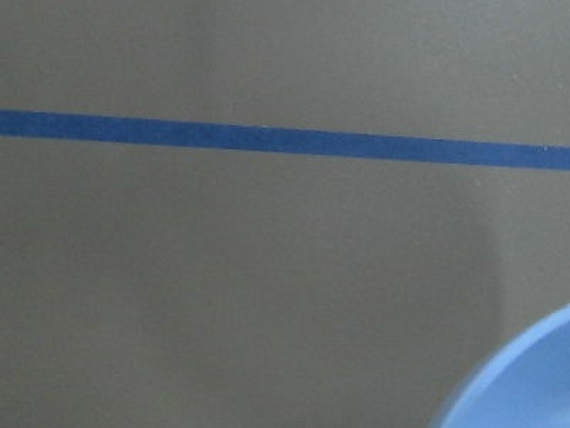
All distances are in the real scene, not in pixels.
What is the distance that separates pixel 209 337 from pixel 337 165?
0.084m

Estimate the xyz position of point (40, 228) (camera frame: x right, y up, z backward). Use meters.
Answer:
(-0.091, -0.005, -0.256)

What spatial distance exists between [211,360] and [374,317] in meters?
0.066

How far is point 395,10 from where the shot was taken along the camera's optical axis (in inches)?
10.60

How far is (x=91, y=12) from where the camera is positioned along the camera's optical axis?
26.1 cm

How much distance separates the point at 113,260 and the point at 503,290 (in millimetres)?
157

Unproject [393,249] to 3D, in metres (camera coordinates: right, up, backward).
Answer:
(0.044, -0.014, -0.265)

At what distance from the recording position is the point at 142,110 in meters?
0.261

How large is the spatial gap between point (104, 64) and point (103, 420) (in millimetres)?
135

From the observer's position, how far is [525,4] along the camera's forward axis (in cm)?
27.3

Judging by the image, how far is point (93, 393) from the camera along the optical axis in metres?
0.255

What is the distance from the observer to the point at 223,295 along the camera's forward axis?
0.260m

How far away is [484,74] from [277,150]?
0.303 ft

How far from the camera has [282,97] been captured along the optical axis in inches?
10.42

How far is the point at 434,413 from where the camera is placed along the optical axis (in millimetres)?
263

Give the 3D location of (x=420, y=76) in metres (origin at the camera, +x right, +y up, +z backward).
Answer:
(0.056, 0.057, -0.269)

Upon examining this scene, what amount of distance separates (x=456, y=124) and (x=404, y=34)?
0.141 feet

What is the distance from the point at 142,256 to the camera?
0.848 ft
